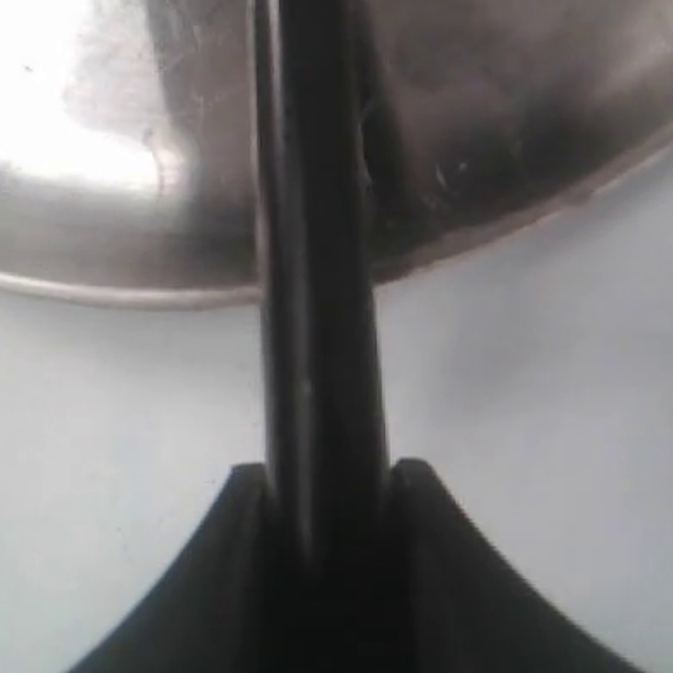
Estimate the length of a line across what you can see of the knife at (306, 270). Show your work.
Physical size ≈ 1.3 cm
Endpoints: (263, 272), (367, 268)
Apparent size = √((367 - 263)² + (272 - 268)²) = 104 px
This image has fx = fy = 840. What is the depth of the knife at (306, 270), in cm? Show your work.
Depth = focal length × physical size / apparent size = 840 × 1.3 / 104 = 10.5 cm
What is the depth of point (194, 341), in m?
0.154
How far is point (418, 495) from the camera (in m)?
0.106
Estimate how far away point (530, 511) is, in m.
0.152
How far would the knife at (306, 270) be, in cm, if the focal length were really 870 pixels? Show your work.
Depth = focal length × physical size / apparent size = 870 × 1.3 / 104 = 10.9 cm
